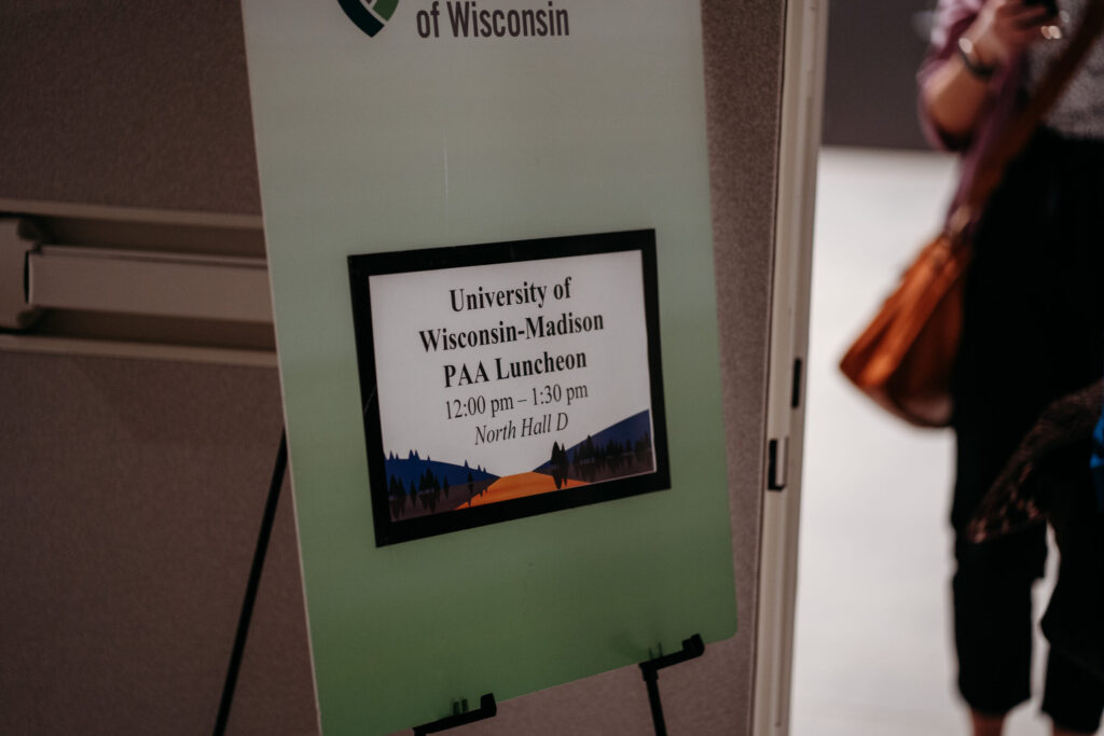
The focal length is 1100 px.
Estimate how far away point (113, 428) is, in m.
1.305
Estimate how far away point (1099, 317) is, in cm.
147.4
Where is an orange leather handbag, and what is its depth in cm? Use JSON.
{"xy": [914, 336], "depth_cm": 161.6}
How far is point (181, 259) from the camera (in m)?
1.255
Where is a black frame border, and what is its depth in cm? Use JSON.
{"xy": [490, 259], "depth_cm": 106.4}
